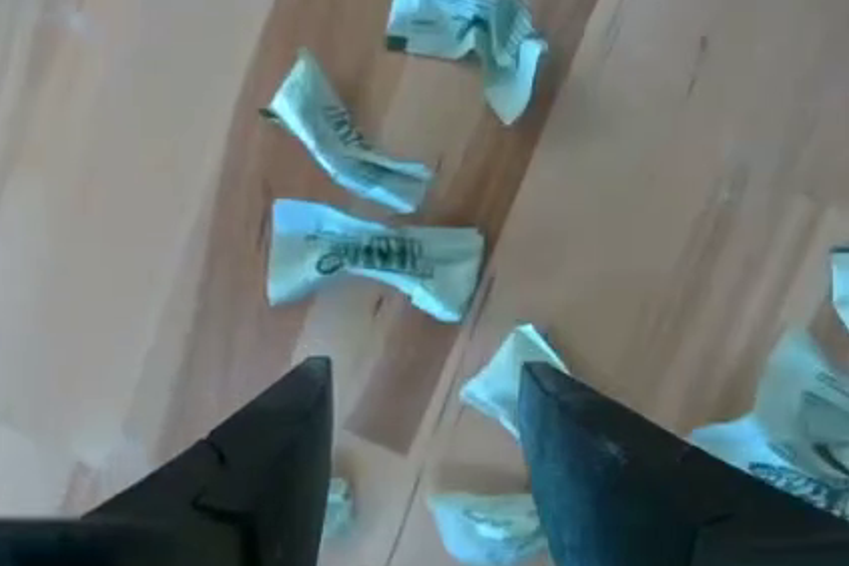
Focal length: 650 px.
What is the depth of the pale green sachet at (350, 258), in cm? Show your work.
Actual span ≈ 6.3 cm
Opposite edges: (267, 250), (481, 272)
Span in pixels = √((481 − 267)² + (272 − 250)²) = 215 px
Depth = focal length × actual span ÷ span in pixels = 650 × 6.3 ÷ 215 = 19.0 cm
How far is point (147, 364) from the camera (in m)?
0.208
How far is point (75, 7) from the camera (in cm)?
20.2
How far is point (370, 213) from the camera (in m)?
0.192
